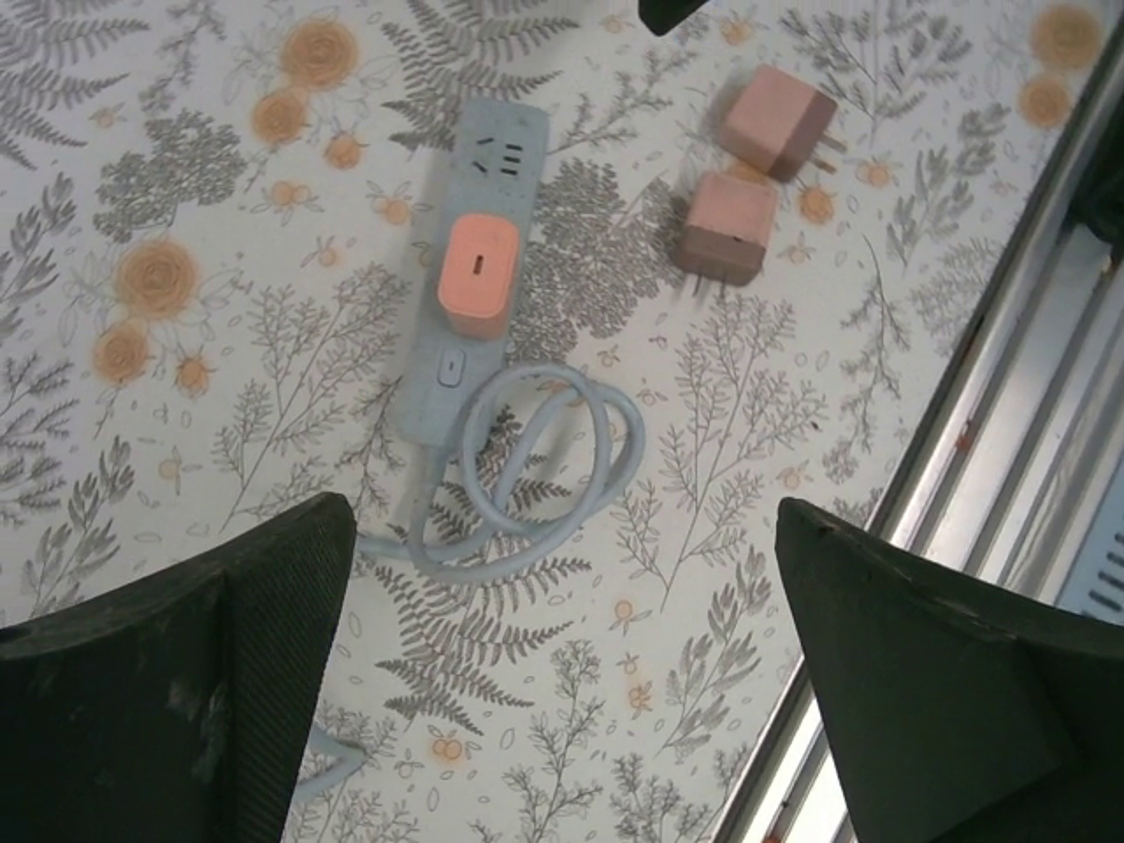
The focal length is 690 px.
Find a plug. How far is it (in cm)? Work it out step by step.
Location: (482, 253)
Edges: (441, 270), (513, 282)
Span in pixels = sqrt((513 - 441)^2 + (282 - 270)^2) = 73 px
Actual span: about 3.0 cm
Distance = focal length * actual span / span in pixels = 690 * 3.0 / 73 = 28.4 cm
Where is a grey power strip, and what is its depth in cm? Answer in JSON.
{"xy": [501, 136], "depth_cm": 33.5}
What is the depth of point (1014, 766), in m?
0.070
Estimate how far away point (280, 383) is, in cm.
34.7
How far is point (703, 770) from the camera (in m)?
0.333
